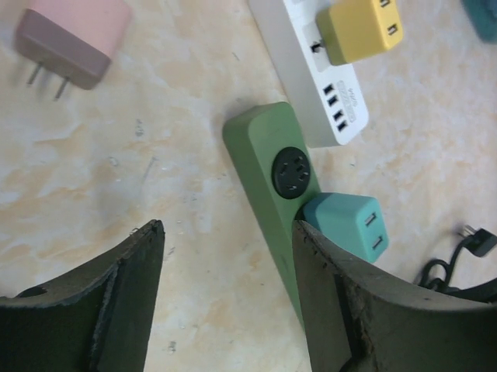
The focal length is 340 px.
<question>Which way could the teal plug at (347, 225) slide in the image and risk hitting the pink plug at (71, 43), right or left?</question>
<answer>left</answer>
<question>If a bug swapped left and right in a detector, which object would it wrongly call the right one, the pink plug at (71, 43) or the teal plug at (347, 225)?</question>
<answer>the pink plug</answer>
